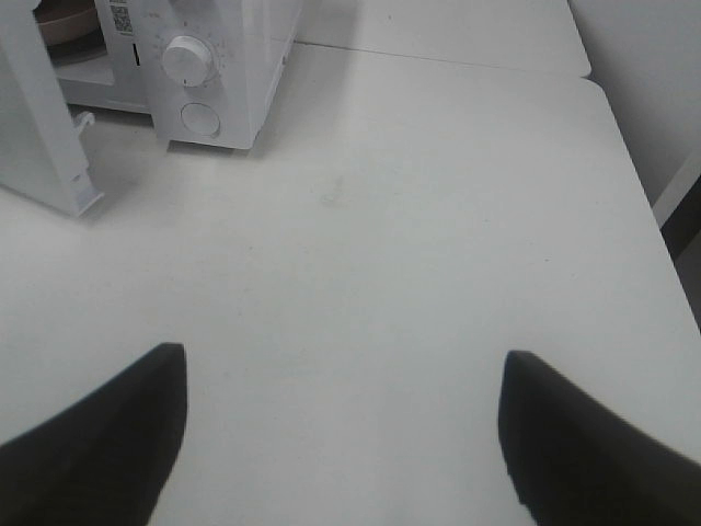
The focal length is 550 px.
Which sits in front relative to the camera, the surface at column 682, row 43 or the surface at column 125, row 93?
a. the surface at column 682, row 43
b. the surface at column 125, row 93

b.

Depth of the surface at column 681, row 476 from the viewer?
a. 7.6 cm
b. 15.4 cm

a.

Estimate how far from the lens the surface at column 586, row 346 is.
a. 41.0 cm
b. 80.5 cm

a.

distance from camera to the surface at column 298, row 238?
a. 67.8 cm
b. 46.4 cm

b.

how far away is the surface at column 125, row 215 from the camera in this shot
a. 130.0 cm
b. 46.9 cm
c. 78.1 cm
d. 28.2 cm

b.

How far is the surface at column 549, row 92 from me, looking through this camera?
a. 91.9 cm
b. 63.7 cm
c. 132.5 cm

b.

